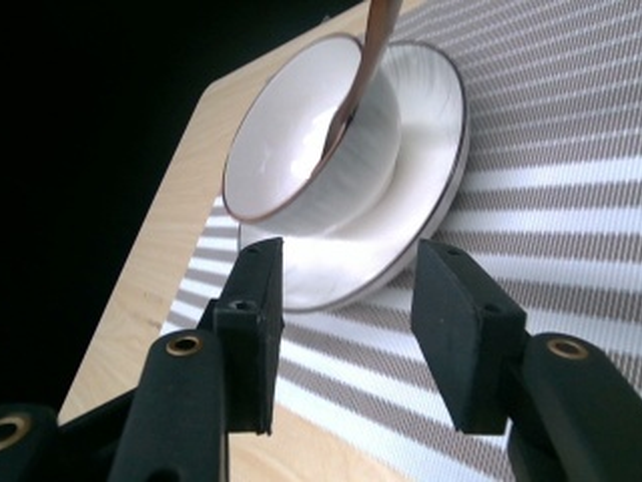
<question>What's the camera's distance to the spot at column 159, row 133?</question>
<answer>Approx. 1.164 metres.</answer>
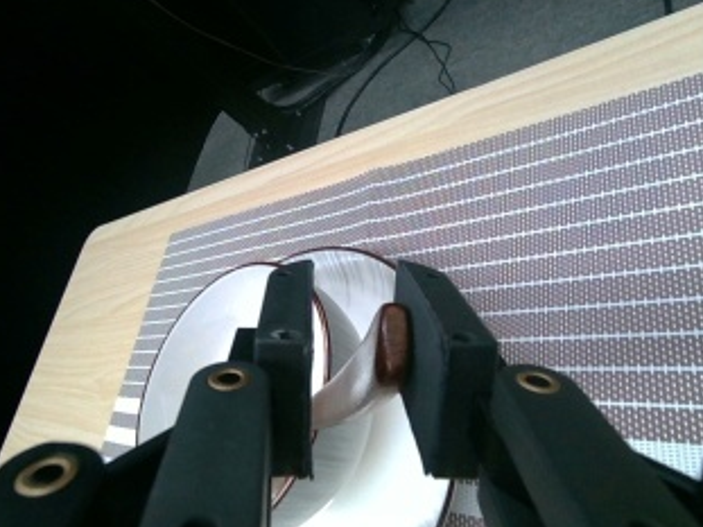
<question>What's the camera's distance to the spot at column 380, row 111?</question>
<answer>Approx. 1.393 metres.</answer>
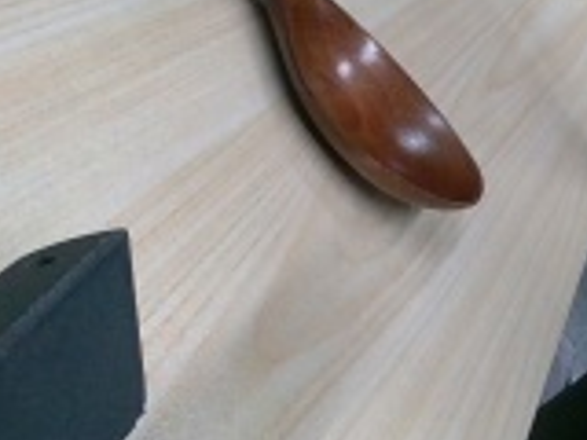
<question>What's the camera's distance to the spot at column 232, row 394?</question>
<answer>Approx. 0.145 metres.</answer>
